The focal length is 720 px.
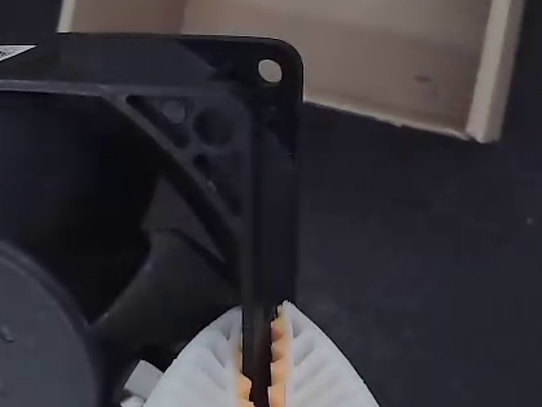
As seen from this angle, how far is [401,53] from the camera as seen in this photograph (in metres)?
0.316

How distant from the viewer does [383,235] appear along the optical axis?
331mm

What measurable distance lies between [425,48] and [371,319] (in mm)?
130

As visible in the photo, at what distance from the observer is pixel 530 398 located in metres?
0.308

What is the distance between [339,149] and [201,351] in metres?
0.222

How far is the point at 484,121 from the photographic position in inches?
8.90

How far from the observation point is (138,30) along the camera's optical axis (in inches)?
12.73

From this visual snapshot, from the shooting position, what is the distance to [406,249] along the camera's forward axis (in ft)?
1.073

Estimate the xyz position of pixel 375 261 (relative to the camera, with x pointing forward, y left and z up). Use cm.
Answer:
(33.3, -4.9, -2.7)

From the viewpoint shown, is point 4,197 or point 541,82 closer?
point 4,197

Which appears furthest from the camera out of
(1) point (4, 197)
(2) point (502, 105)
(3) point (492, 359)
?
(3) point (492, 359)

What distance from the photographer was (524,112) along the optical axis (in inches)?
11.81

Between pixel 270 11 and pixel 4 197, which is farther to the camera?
pixel 270 11

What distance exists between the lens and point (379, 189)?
12.99 inches

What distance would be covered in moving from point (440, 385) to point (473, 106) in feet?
0.509

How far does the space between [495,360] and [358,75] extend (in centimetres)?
14.8

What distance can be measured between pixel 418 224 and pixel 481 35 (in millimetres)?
92

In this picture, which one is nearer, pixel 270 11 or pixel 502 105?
pixel 502 105

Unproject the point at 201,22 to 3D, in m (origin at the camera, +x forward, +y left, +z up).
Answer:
(0.354, 0.035, 0.092)

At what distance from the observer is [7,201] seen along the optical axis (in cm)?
11.8

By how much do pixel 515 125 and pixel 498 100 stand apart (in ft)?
0.164

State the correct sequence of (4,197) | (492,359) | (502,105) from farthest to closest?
(492,359), (502,105), (4,197)

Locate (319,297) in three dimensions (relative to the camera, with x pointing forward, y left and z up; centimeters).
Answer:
(34.6, -2.4, -4.6)
